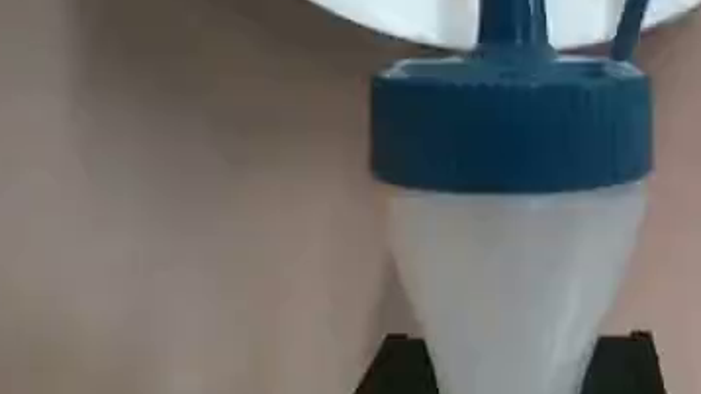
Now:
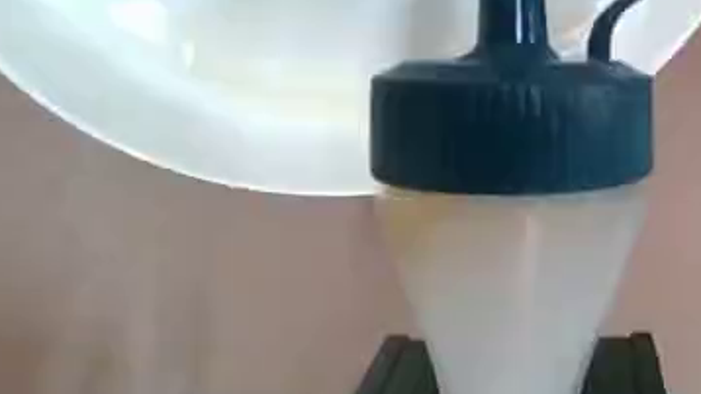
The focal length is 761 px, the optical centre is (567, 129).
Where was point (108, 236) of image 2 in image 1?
[163, 160]
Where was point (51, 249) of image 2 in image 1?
[89, 179]
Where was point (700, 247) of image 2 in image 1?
out of view
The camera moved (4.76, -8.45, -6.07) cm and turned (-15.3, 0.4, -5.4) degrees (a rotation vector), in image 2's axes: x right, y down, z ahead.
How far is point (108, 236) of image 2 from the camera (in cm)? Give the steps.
Same point in image 1: (163, 160)
Lens distortion: small
With the camera's turn undone = (163, 160) rotated by (15.3, -0.4, 5.4) degrees = (152, -87)
Parallax in y = -87 − 236 = -323 px
Pixels from centre = -87 − 129 = -216 px
Depth = (focal length × move down − pixels from centre × move ahead) / parallax = (761 × (-8.45) − (-216) × (-6.07)) / (-323) = (-6430.45 − 1311.12) / (-323) = -7741.57 / (-323) = 24.0 cm
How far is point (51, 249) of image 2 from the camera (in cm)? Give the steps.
Same point in image 1: (89, 179)
Lens distortion: small
With the camera's turn undone = (89, 179) rotated by (15.3, -0.4, 5.4) degrees = (76, -74)
Parallax in y = -74 − 249 = -323 px
Pixels from centre = -74 − 129 = -203 px
Depth = (focal length × move down − pixels from centre × move ahead) / parallax = (761 × (-8.45) − (-203) × (-6.07)) / (-323) = (-6430.45 − 1232.21) / (-323) = -7662.66 / (-323) = 23.7 cm
